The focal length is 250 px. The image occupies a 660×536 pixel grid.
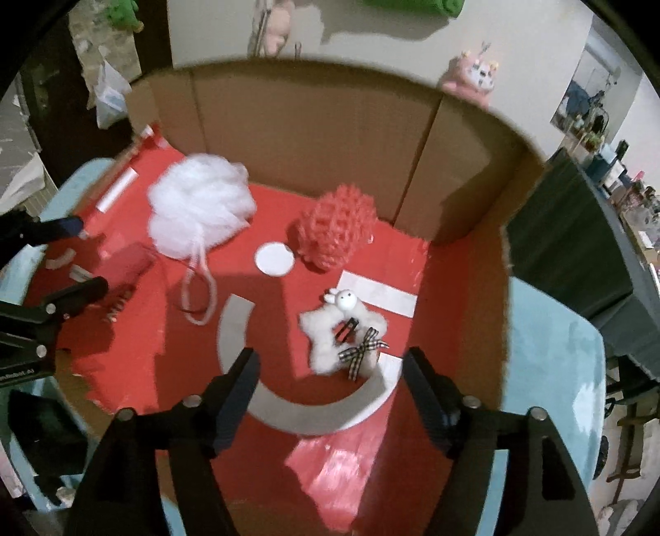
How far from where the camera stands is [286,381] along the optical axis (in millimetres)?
159

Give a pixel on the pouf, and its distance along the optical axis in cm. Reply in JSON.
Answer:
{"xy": [200, 214], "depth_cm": 16.5}

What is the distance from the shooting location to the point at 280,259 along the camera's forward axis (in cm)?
20.3

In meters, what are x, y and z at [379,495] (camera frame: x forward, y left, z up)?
(0.122, -0.032, -0.138)

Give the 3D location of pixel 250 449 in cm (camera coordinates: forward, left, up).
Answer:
(13.3, 5.2, -10.6)

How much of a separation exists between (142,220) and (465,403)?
0.970 feet

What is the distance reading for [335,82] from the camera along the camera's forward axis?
5.23 inches

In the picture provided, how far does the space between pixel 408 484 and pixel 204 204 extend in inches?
9.30

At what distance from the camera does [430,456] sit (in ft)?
0.384

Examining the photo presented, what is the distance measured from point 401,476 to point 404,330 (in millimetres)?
108

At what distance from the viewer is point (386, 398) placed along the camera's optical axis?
0.160 metres

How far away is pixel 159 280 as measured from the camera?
0.182 m

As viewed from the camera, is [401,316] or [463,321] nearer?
[463,321]

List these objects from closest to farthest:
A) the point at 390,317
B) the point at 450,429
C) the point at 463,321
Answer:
the point at 450,429 → the point at 463,321 → the point at 390,317

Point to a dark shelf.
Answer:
(573, 231)

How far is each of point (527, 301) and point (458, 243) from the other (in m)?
0.114

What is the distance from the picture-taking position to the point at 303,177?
0.219 metres

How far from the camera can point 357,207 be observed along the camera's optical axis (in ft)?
0.553

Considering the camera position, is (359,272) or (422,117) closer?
(422,117)

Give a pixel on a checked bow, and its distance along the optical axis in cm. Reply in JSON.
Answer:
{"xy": [361, 351], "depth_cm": 16.1}
